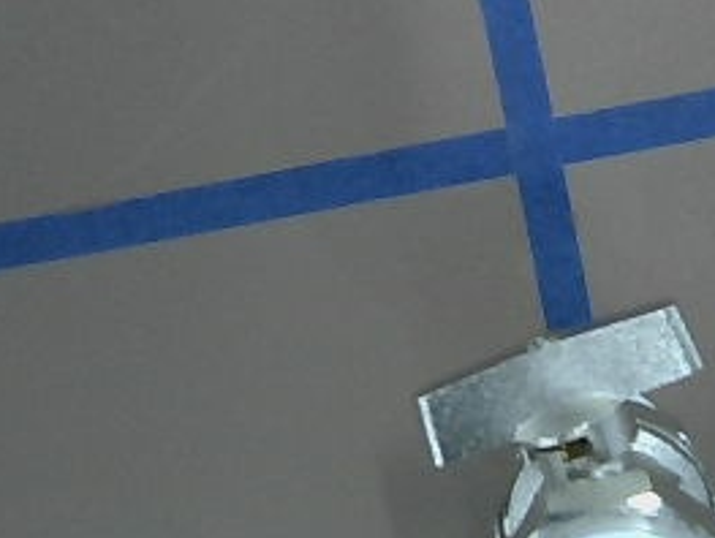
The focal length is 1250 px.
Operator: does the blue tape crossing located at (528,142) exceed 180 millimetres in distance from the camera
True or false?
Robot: True
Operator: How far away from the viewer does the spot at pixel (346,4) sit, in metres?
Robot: Looks like 0.255 metres.
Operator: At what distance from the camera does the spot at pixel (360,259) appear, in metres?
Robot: 0.266 metres or so.
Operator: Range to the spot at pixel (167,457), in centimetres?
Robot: 28.2 centimetres.
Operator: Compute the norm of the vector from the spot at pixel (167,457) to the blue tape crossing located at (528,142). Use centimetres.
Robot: Around 10.3 centimetres.
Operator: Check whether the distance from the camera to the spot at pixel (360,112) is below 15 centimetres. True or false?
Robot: False
